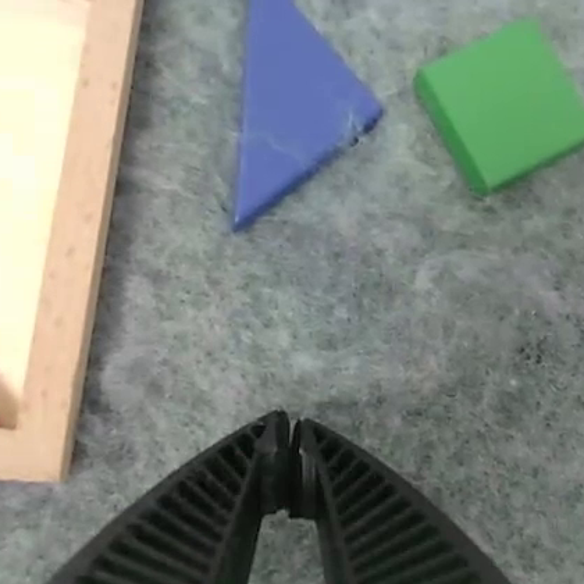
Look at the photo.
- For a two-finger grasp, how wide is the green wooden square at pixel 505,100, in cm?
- Something like 3.8 cm.
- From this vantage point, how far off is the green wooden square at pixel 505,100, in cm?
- It's 16.5 cm away.
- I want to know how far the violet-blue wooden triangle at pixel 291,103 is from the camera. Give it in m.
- Maybe 0.156 m.
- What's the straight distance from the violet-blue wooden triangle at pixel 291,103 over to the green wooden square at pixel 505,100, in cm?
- roughly 5.6 cm
